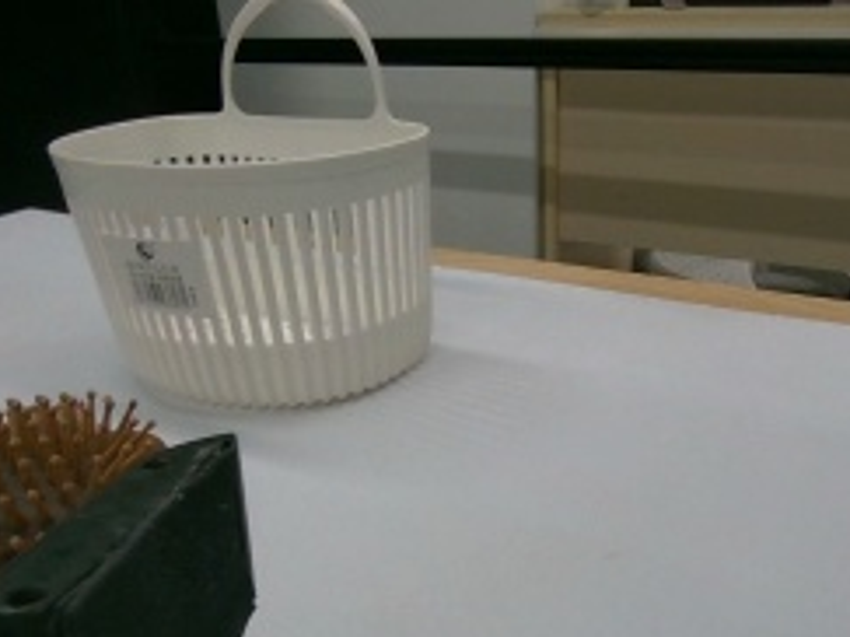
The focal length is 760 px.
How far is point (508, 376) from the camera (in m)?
0.342
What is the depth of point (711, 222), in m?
1.406
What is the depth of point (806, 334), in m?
0.376
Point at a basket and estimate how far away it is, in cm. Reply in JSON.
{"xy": [250, 215], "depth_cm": 27.0}
